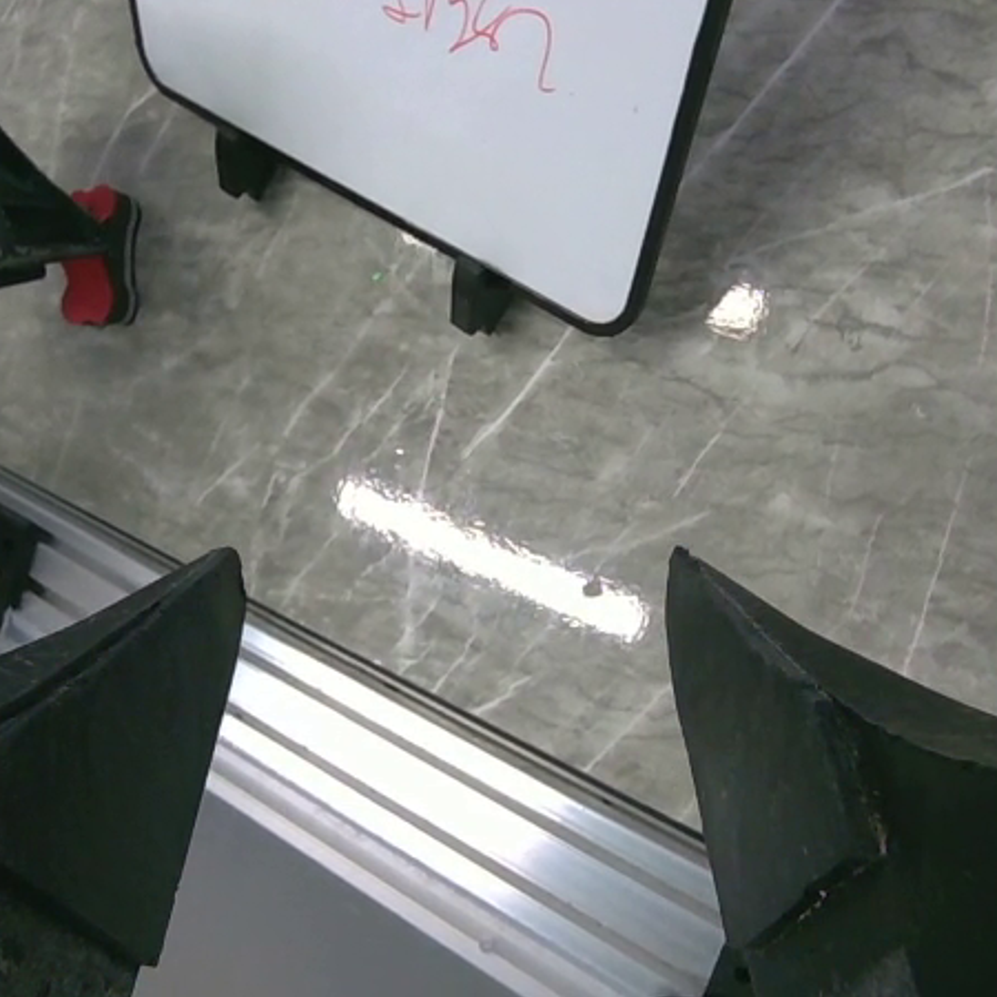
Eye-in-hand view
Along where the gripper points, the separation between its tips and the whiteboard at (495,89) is 21.3 cm.
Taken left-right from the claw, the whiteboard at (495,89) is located 0.8 cm to the right.
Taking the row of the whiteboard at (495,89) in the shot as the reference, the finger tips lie below it.
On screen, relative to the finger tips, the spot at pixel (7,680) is lower.
